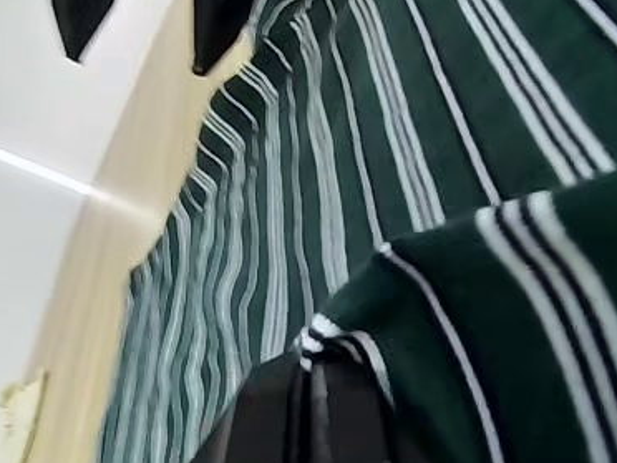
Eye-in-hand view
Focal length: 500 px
How far off is the point at <412, 48> from whoever took this picture (centimetres)?
Answer:
approximately 16.8 cm
How far off is the point at <393, 24> from whoever took this picture (centimetres)?
Answer:
approximately 18.2 cm
How far off is the point at <211, 34> from whoever took this picture (centimetres)?
Answer:
approximately 17.5 cm
How far off is the point at <526, 384> from whoever took this picture (centimetres)?
Answer:
approximately 7.3 cm
